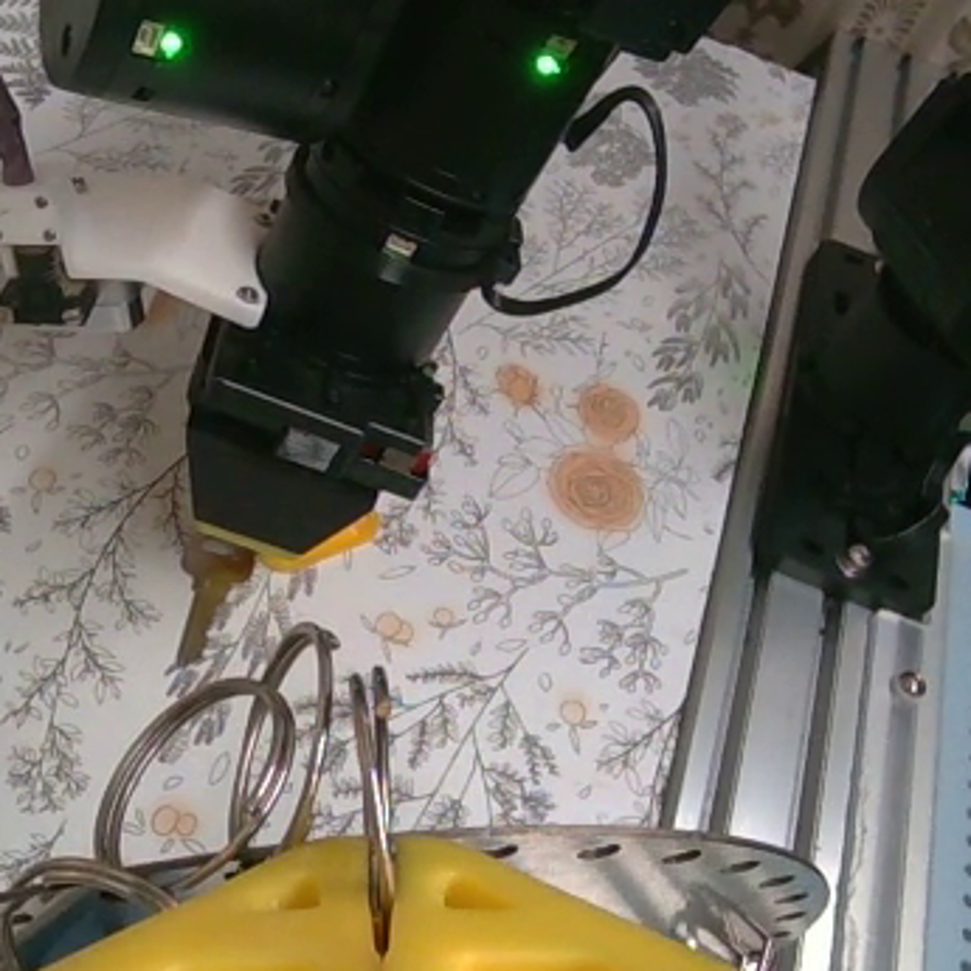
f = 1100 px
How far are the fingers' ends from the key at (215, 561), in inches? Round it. 11
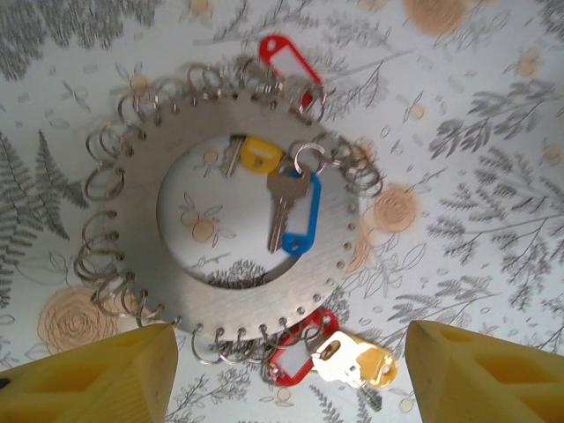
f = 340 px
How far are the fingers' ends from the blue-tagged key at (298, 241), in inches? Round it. 4
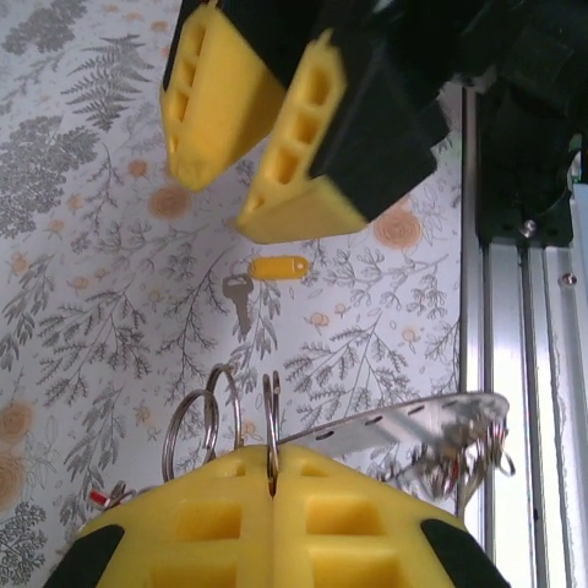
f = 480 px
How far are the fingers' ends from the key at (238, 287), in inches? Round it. 12
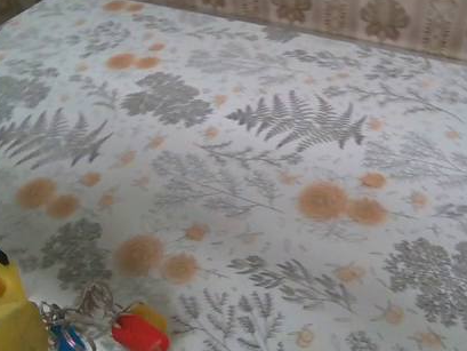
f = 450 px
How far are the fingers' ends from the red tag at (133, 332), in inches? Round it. 9
